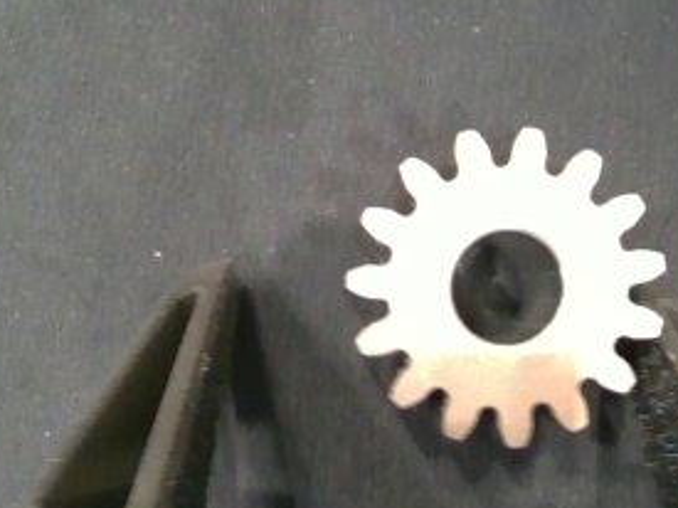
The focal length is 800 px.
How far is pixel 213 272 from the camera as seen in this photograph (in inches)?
4.89

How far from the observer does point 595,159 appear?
0.103 meters

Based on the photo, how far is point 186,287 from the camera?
0.386 ft

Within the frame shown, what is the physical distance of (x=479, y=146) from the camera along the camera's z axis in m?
0.104

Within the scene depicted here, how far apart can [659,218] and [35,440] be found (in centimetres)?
10.8

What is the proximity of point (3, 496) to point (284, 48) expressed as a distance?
0.085m

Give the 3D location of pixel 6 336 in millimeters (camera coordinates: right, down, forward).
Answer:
(-53, 13, 127)

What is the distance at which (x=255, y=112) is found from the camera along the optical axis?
130 millimetres

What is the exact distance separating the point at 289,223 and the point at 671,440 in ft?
0.214

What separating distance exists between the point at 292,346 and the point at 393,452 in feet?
0.078

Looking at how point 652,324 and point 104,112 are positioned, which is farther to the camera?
point 104,112

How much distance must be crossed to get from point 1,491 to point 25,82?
0.214 ft

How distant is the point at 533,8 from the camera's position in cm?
13.3

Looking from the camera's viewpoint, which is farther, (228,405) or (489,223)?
(228,405)

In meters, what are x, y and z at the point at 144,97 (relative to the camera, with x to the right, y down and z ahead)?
(-0.031, -0.025, 0.130)

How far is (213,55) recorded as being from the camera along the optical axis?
0.131m

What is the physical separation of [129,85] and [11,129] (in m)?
0.020

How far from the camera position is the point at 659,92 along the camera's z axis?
13.3cm

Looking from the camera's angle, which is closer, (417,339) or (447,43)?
(417,339)

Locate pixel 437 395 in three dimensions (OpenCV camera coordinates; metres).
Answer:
(0.016, 0.023, 0.128)

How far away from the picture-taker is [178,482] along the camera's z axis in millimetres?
83
